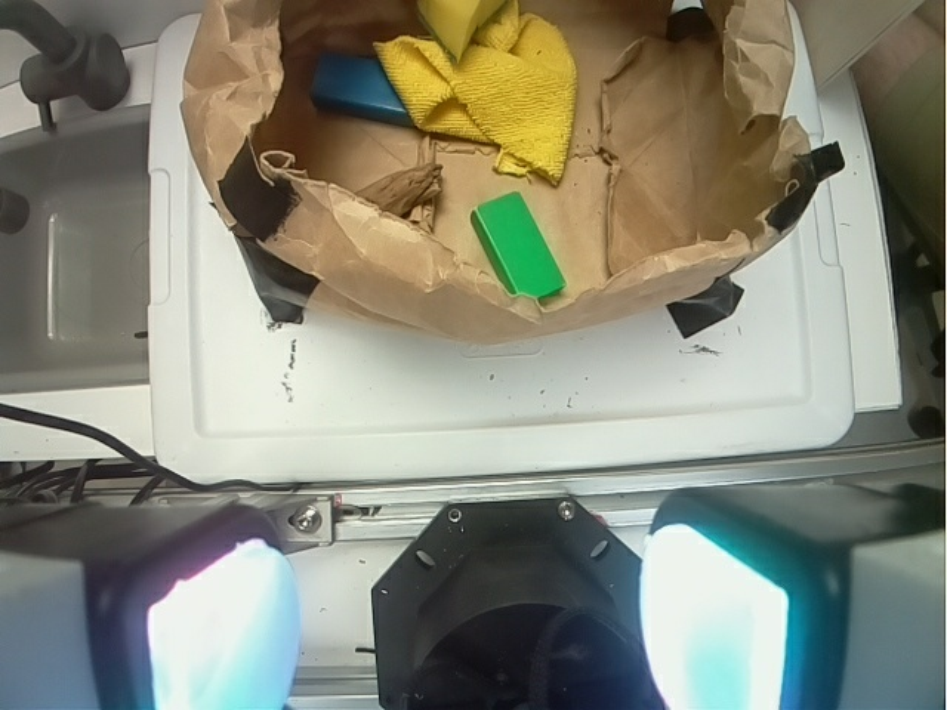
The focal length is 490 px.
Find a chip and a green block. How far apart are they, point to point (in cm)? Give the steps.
Chip: pixel (403, 190), depth ≈ 26.1 cm
Green block: pixel (517, 246), depth ≈ 26.9 cm
Offset across the image ≈ 6.8 cm
Depth offset = 26.9 - 26.1 = 0.8 cm
Total distance = √(offset across the image² + depth offset²) = √(6.8² + 0.8²) = 6.8 cm
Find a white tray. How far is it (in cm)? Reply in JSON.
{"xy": [489, 400], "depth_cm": 27.8}
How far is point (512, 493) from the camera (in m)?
0.275
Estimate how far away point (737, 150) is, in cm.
21.3
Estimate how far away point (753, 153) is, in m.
0.200
